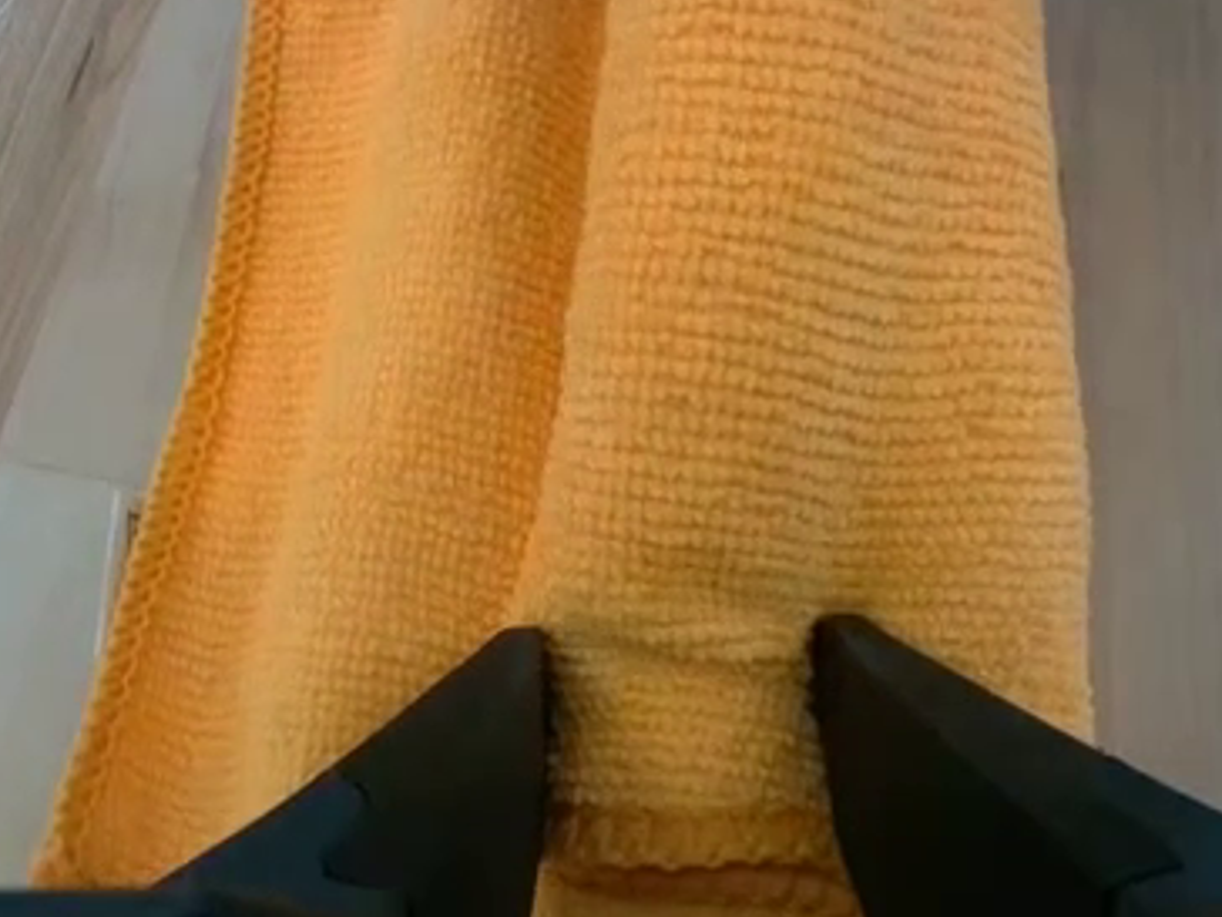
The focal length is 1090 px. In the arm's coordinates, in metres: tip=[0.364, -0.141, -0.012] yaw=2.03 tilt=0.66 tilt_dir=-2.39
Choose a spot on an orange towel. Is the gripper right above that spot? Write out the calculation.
Orange towel: at (636, 391)
Going straight down, the gripper lands at: (674, 674)
Offset right in the image: about 0.000 m
Offset up in the image: about 0.025 m
Image right, in the arm's axes = (cos(yaw), sin(yaw)) = (cos(2.03), sin(2.03)) = (-0.443, 0.896)
Image up, in the arm's axes = (-sin(yaw), cos(yaw)) = (-0.896, -0.443)
Move = offset right * image right + offset up * image up = 0.000 * (-0.443, 0.896) + 0.025 * (-0.896, -0.443) = (-0.022, -0.011) m
New position = tip + move = (0.364, -0.141) + (-0.022, -0.011) = (0.342, -0.152) m
Distance to move = sqrt((-0.022)^2 + (-0.011)^2) = 0.025 m
Lined up (within 0.02 m)? 0.025 >= 0.02, so no
